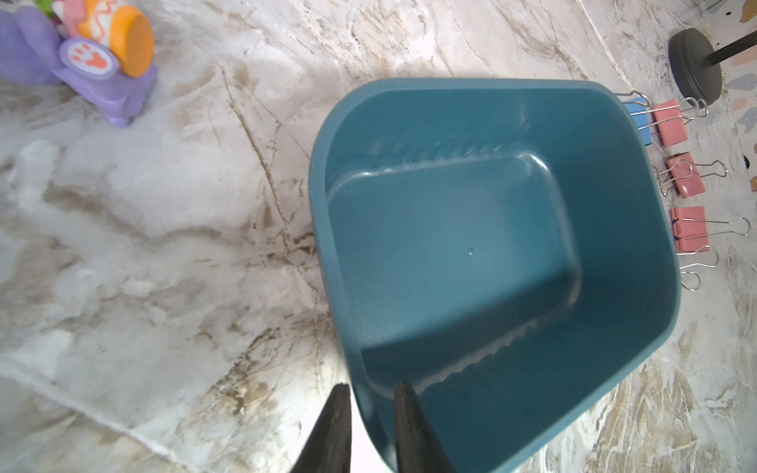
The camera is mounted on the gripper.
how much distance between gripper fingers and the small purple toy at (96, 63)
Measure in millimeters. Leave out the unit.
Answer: 155
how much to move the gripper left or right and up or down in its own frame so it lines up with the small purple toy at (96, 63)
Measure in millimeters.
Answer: left by 104; up by 100
